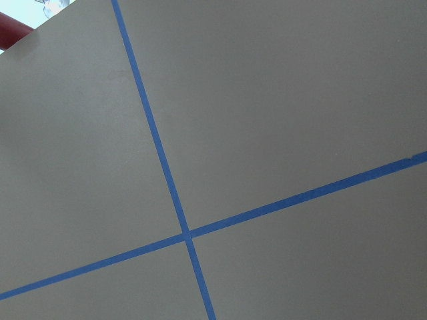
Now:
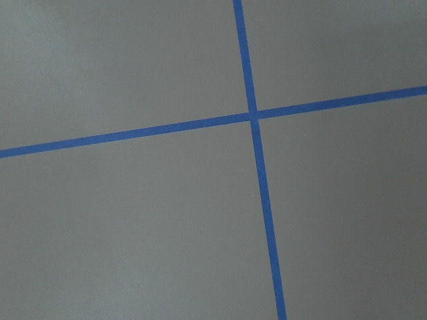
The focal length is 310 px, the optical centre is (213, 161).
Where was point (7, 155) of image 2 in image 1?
[19, 292]
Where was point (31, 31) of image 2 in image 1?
[21, 192]
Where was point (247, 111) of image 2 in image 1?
[180, 232]
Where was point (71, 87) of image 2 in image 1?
[51, 232]
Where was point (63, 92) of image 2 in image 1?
[47, 236]
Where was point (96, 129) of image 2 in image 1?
[72, 264]
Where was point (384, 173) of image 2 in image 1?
[319, 278]
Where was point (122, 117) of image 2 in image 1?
[88, 251]
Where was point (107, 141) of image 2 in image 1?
[81, 273]
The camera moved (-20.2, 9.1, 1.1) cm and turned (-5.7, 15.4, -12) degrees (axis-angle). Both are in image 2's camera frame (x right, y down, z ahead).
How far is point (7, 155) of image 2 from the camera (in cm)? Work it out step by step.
Match in image 1: (19, 292)
Lens distortion: small
Corrected for the turn = (19, 292) rotated by (5.7, -15.4, 12) degrees = (-141, 224)
Shift in x = -141 − 7 = -148 px
Pixels from centre = -141 − 213 = -354 px
Depth = (focal length × move right − pixels from centre × move ahead) ÷ shift = (310 × (-20.2) − (-354) × 1.1) ÷ (-148) = (-6262 − (-389.4)) ÷ (-148) = -5872.6 ÷ (-148) = 39.7 cm
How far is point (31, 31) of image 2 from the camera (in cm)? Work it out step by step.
Match in image 1: (21, 192)
Lens distortion: small
Corrected for the turn = (21, 192) rotated by (5.7, -15.4, 12) degrees = (-121, 104)
Shift in x = -121 − 31 = -152 px
Pixels from centre = -121 − 213 = -334 px
Depth = (focal length × move right − pixels from centre × move ahead) ÷ shift = (310 × (-20.2) − (-334) × 1.1) ÷ (-152) = (-6262 − (-367.4)) ÷ (-152) = -5894.6 ÷ (-152) = 38.8 cm
